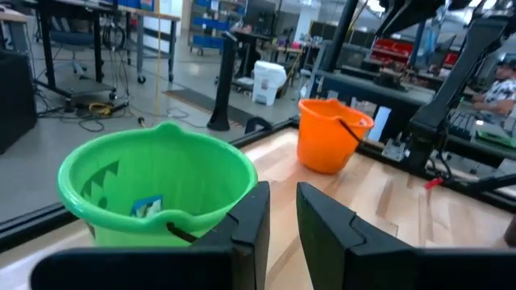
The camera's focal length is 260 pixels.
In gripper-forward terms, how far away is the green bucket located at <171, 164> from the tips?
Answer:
The green bucket located at <171, 164>: 7.1 in.
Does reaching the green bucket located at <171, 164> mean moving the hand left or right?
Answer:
The green bucket located at <171, 164>? left.
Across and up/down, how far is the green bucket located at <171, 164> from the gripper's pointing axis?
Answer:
Move 4.5 in left and 2.6 in down.
